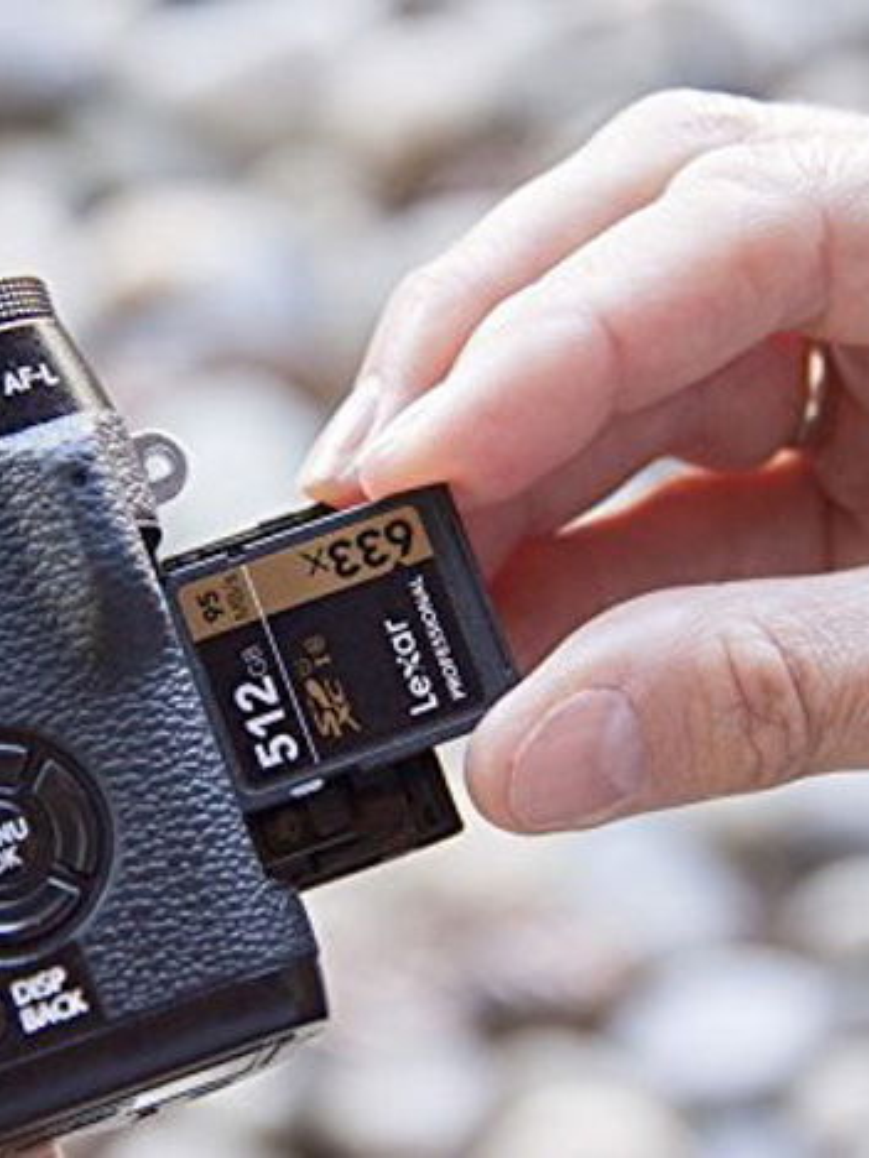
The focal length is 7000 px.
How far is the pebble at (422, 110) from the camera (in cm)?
128.5
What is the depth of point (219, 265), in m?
1.22
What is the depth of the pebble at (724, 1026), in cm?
110.2
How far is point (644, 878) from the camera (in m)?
1.14
